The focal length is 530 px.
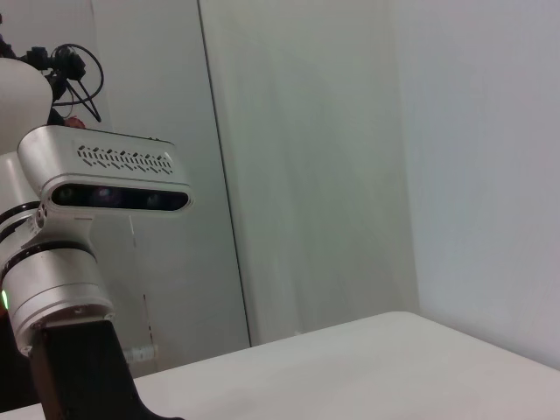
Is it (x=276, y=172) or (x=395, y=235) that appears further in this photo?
(x=276, y=172)

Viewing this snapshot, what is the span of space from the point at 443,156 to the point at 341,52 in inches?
18.60

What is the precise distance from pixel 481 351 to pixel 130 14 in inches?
57.09

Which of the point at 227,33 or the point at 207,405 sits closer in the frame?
the point at 207,405

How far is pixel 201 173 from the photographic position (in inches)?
67.07

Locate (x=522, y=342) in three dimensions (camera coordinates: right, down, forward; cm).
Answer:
(25.5, 14.1, 57.5)

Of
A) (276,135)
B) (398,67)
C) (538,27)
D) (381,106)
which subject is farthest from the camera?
(276,135)

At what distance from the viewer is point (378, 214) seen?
1004mm

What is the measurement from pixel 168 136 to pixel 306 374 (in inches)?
47.60

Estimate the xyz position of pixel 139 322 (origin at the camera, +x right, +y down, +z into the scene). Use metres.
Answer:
(-0.464, 0.351, 1.685)

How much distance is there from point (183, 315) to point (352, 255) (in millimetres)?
812

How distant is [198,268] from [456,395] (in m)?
1.29

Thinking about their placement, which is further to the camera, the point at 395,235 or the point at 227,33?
the point at 227,33

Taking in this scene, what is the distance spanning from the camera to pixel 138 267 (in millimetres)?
1673

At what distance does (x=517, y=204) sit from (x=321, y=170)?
0.65 m

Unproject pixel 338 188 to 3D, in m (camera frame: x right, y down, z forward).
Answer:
(0.111, -0.049, 1.124)

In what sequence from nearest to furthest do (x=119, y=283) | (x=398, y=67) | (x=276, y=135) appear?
(x=398, y=67) → (x=276, y=135) → (x=119, y=283)

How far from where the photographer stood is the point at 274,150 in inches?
54.19

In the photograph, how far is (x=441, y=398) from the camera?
1.700 feet

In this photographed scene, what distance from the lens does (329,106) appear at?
1110 millimetres

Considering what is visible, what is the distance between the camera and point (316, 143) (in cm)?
117.7

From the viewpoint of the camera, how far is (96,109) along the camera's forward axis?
160.4 cm

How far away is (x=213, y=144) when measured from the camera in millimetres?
1708
